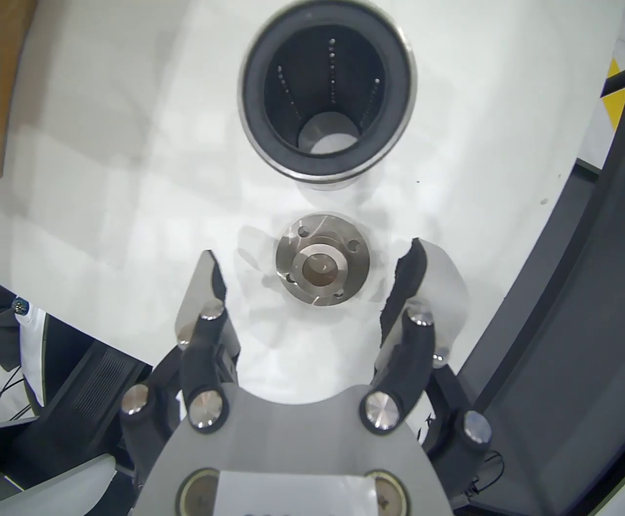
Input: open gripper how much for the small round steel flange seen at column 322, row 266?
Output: 5.5 cm
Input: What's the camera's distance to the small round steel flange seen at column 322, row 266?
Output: 13.7 cm
